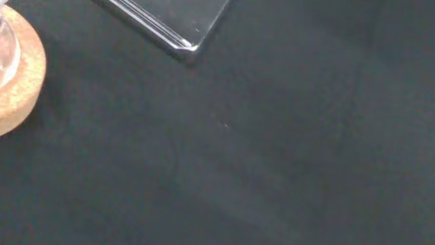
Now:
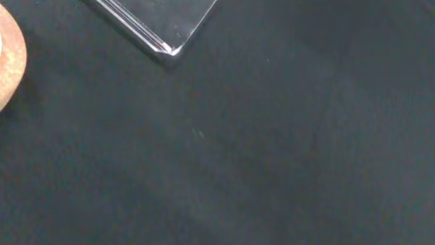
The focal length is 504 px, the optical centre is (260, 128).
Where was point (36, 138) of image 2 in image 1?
[63, 142]
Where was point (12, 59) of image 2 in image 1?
[32, 64]
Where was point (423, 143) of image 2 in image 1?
out of view
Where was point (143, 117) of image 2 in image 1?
[167, 114]
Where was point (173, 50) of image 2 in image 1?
[193, 45]
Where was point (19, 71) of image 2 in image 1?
[39, 76]
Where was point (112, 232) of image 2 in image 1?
[144, 231]
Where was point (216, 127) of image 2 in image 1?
[242, 120]
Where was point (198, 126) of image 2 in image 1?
[224, 119]
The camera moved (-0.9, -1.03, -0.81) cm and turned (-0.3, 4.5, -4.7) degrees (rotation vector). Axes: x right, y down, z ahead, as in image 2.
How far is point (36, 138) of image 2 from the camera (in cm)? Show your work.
In image 1: (63, 142)
Lens distortion: small
Corrected for the turn = (63, 142) rotated by (0.3, -4.5, 4.7) degrees = (15, 121)
Shift in x = 15 − 36 = -21 px
Pixels from centre = 15 − 260 = -245 px
Depth = (focal length × move right − pixels from centre × move ahead) / shift = (504 × (-0.9) − (-245) × (-0.81)) / (-21) = (-453.6 − 198.45) / (-21) = -652.05 / (-21) = 31.0 cm
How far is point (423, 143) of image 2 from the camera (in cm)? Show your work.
In image 1: out of view, so can't triangulate
Depth ≈ 53.8 cm
